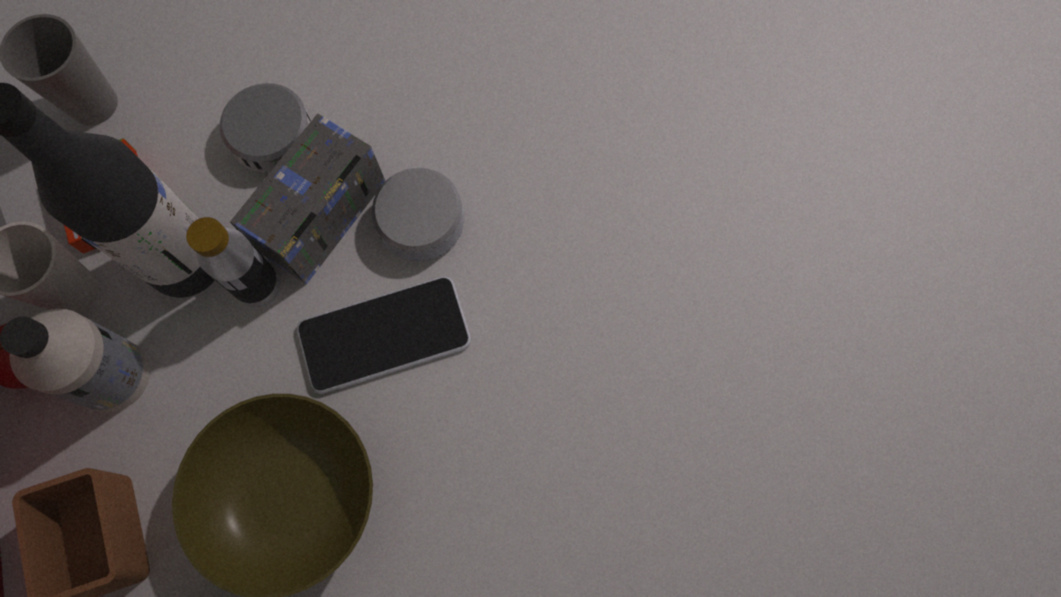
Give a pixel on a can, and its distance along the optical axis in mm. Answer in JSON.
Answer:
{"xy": [418, 214], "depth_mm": 816}

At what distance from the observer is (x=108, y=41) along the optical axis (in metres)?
0.92

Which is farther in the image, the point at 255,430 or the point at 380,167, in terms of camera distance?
the point at 380,167

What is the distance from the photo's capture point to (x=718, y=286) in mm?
828

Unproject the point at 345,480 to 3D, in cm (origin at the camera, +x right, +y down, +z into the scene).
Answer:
(-16.3, 16.1, 77.1)

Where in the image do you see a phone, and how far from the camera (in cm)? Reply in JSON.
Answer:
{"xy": [383, 335], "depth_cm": 81.1}

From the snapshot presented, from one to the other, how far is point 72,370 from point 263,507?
19.6 centimetres

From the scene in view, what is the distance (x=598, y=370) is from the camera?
80.7 cm

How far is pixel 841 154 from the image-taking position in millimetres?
866

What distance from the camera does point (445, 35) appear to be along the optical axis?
0.91 metres

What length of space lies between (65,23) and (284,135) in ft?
0.71

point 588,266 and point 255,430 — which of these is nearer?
point 255,430

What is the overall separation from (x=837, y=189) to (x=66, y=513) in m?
0.78

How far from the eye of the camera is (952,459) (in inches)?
30.66

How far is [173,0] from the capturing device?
36.56 inches

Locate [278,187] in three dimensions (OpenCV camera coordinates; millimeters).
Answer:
(-224, -99, 779)

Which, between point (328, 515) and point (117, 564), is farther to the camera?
point (328, 515)

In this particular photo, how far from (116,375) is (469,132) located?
397 mm

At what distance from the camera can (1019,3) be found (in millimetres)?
913
